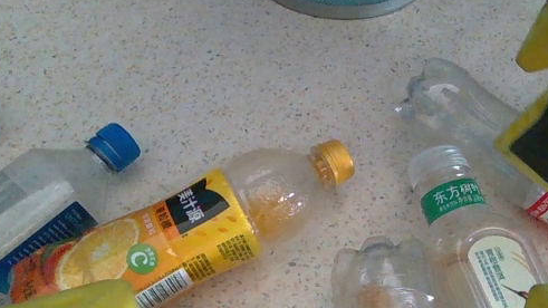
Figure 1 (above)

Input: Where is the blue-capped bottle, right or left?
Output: Left.
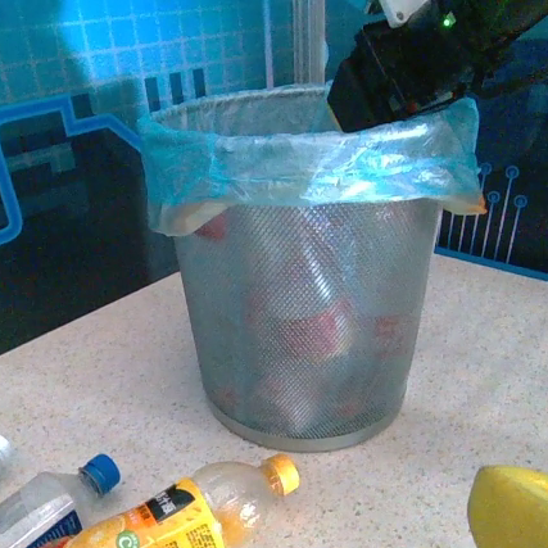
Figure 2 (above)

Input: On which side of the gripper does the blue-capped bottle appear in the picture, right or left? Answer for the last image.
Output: Left.
